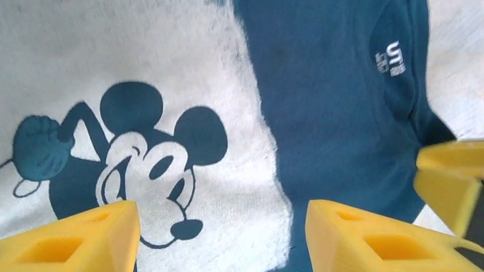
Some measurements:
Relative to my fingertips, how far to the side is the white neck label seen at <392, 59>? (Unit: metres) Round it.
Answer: 0.12 m right
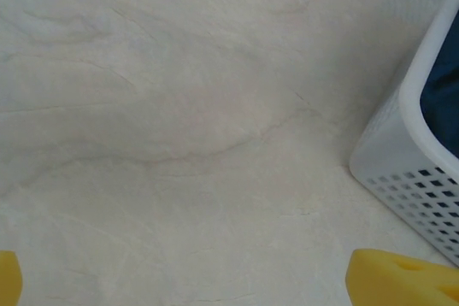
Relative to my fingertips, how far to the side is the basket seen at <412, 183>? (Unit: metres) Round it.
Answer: 0.17 m right
